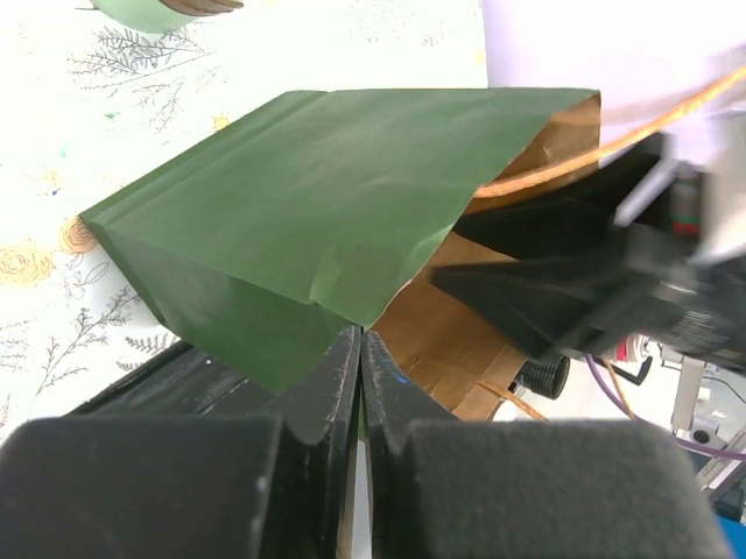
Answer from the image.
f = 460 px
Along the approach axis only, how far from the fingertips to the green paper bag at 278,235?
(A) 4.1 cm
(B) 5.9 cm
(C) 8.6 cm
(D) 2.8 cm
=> B
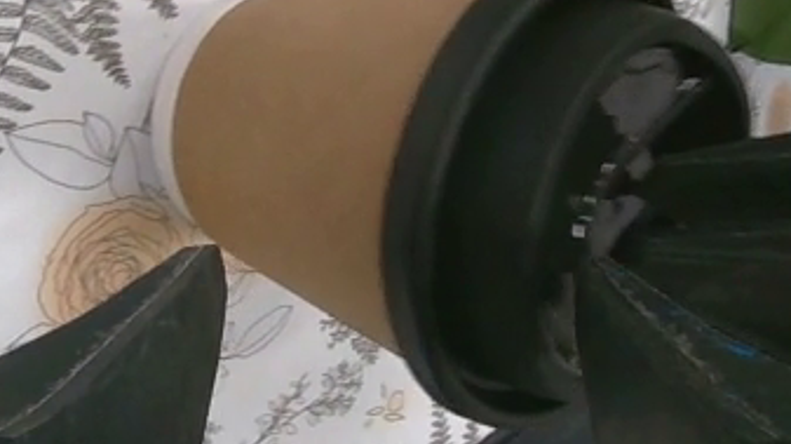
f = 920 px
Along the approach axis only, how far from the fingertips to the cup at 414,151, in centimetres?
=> 1.1 cm
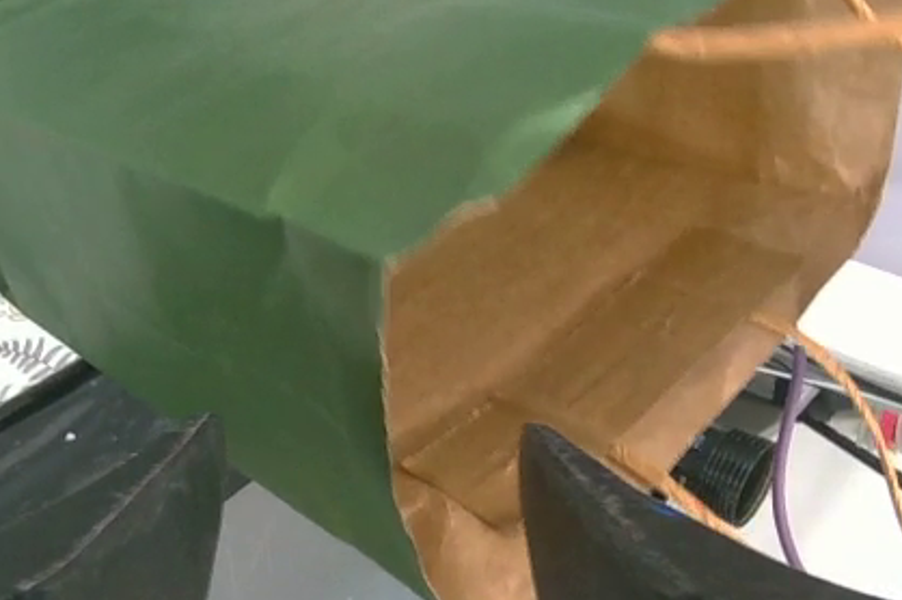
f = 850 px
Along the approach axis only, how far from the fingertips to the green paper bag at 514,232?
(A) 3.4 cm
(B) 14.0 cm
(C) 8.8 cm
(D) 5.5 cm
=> B
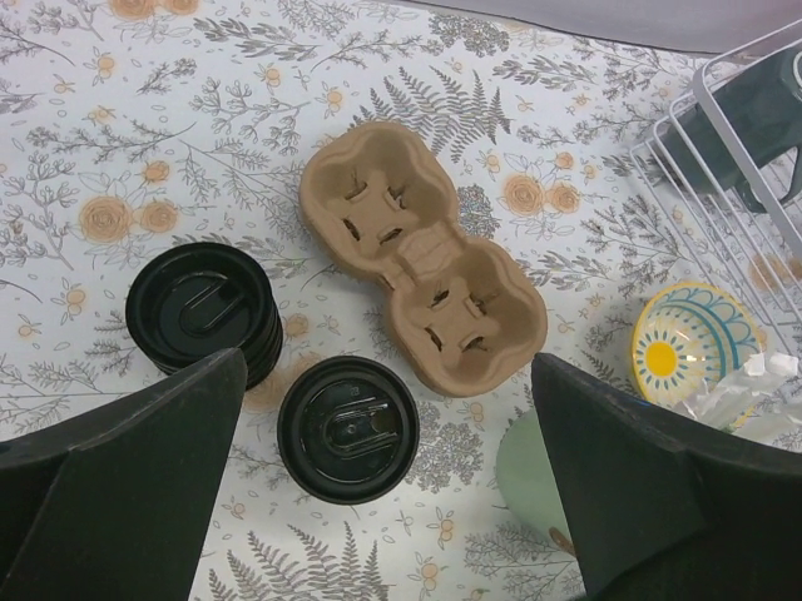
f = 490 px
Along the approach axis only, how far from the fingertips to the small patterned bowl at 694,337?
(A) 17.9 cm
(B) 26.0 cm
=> A
